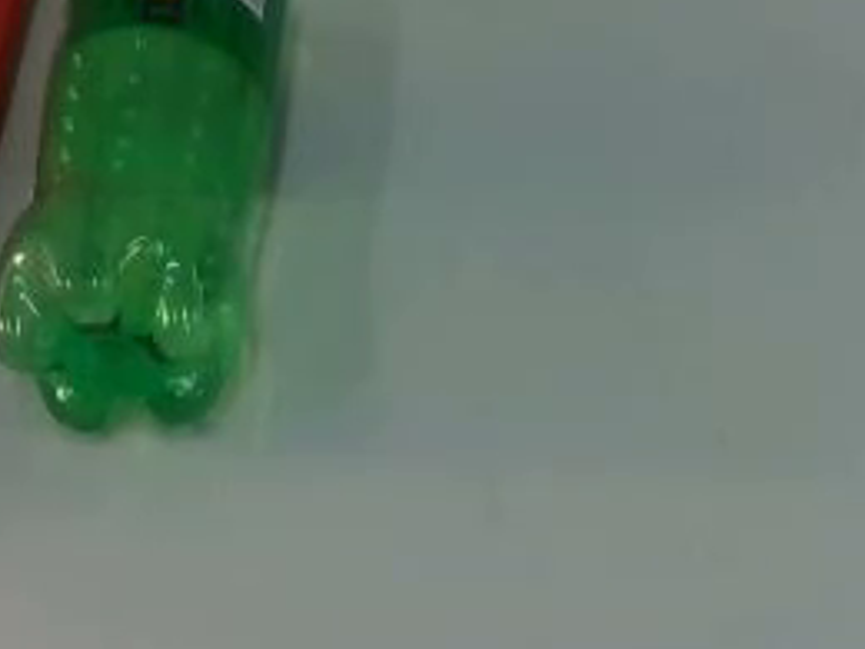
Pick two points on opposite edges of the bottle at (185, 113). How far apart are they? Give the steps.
Physical span ≈ 5.9 cm
Edges: (47, 95), (275, 125)
Span in the image = √((275 - 47)² + (125 - 95)²) = 230 px
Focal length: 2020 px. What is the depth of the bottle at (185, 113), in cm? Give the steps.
Distance from the camera = focal length · physical span / span in the image = 2020 · 5.9 / 230 = 51.8 cm
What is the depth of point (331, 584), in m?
0.481
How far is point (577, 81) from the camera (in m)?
0.600
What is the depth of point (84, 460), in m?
0.509
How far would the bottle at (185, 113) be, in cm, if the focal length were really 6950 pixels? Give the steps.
Distance from the camera = focal length · physical span / span in the image = 6950 · 5.9 / 230 = 178.3 cm
